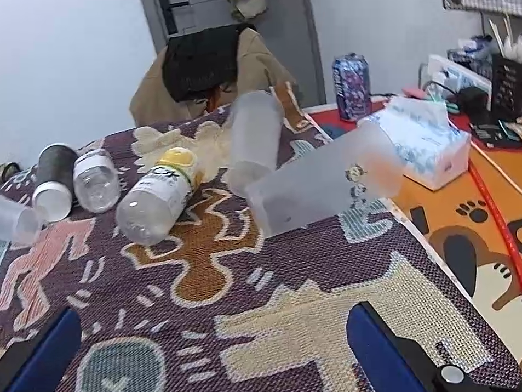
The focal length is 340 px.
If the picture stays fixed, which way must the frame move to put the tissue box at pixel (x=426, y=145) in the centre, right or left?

Right.

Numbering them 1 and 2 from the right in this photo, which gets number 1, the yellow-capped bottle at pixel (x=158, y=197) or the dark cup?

The yellow-capped bottle.

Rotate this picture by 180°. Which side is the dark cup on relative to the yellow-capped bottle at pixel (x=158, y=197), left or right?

Right.

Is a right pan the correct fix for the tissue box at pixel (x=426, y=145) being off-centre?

Yes.

